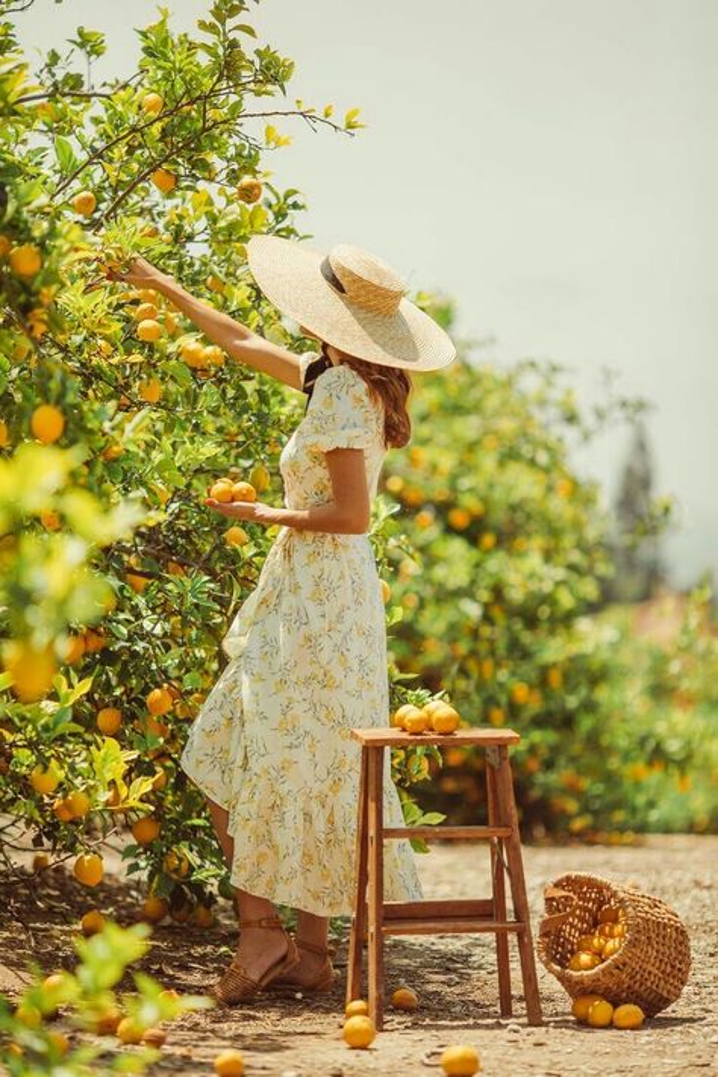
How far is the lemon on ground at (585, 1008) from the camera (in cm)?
691.6
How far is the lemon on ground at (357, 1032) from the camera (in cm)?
606.6
